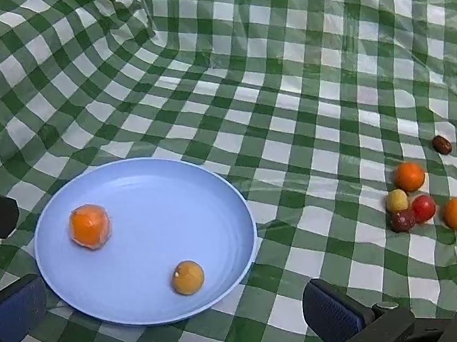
A grasp on the orange fruit at pixel (88, 220) requires a jaw opening of about 0.037 m.
Given the small dark brown fruit at pixel (441, 144) and the orange fruit at pixel (88, 220), the farther one from the lens is the small dark brown fruit.
